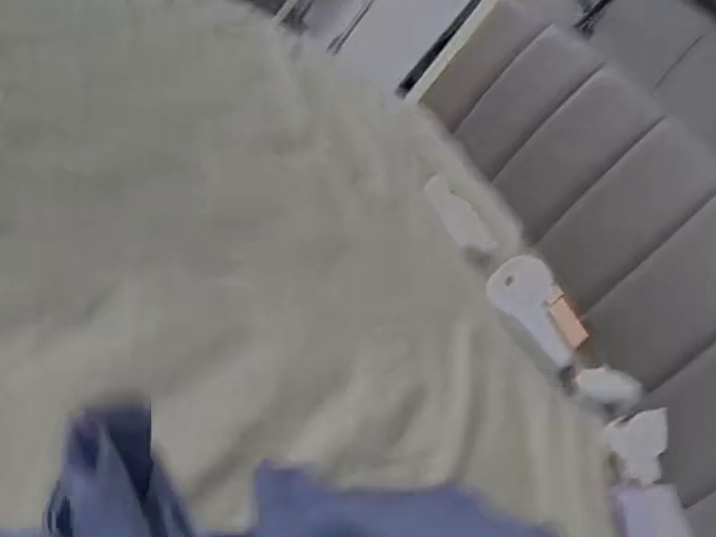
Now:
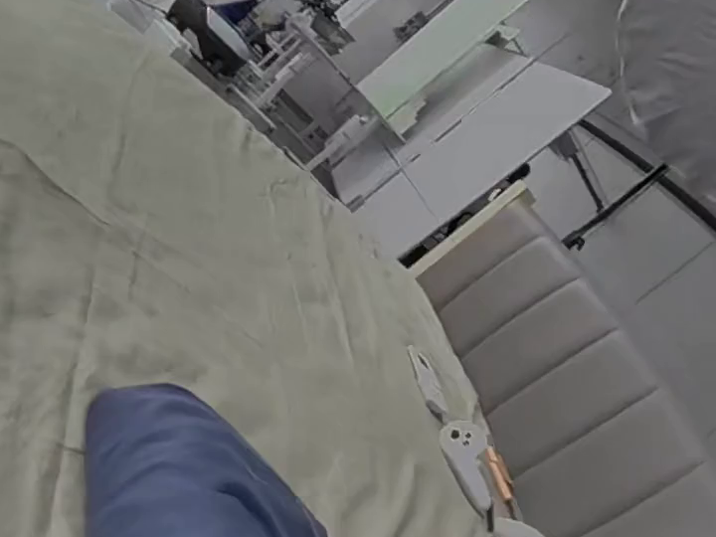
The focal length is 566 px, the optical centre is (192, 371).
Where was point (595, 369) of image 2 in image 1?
[651, 168]
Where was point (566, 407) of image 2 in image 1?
[627, 218]
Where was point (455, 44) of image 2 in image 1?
out of view
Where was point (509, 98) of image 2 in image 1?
out of view
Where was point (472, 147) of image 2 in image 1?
out of view
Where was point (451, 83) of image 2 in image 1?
out of view
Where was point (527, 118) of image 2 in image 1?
out of view
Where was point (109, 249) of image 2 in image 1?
out of view
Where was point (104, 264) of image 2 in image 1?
out of view
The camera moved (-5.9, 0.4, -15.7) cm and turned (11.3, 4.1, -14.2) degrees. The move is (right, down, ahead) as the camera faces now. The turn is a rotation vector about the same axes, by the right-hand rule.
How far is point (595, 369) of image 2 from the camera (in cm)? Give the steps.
Match in image 1: (651, 168)
Lens distortion: too large to triangulate
Depth by eye ≈ 86.8 cm
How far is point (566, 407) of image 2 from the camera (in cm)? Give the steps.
Match in image 1: (627, 218)
Lens distortion: too large to triangulate
Depth by eye ≈ 88.2 cm
